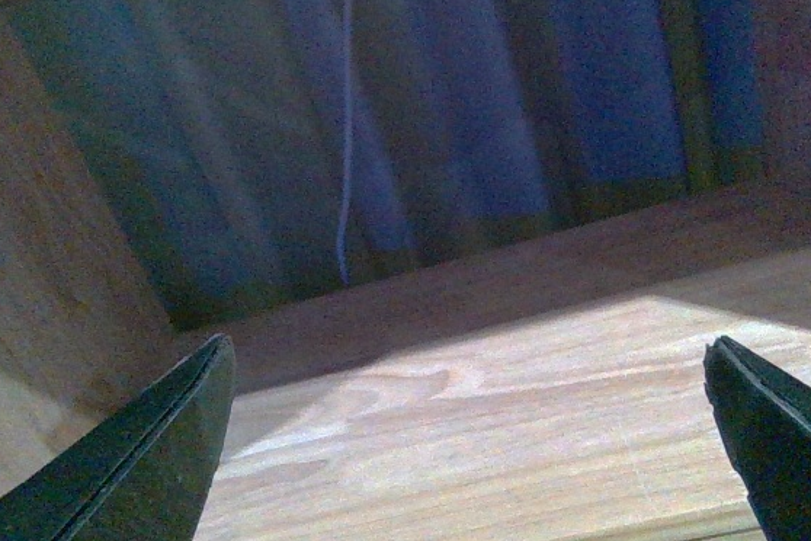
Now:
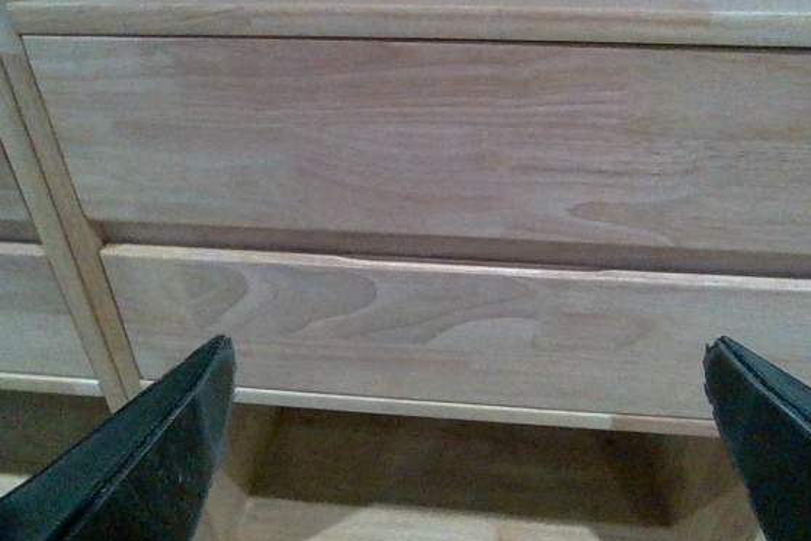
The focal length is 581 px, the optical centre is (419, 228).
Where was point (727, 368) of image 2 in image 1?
on the gripper
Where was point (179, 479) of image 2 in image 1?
on the gripper
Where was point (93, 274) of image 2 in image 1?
out of view
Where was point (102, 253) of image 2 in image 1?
out of view
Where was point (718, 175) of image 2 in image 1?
out of view
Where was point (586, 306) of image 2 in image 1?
out of view
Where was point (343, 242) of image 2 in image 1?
out of view
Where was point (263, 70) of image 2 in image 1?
out of view
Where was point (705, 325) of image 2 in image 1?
out of view
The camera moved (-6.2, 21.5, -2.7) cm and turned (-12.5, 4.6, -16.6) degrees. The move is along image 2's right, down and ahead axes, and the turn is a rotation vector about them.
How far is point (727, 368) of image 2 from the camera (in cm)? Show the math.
Same point in image 1: it moves with the camera, so can't triangulate
Depth by eye ≈ 9.5 cm
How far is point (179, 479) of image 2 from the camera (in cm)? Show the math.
Same point in image 1: it moves with the camera, so can't triangulate
Depth by eye ≈ 8.1 cm
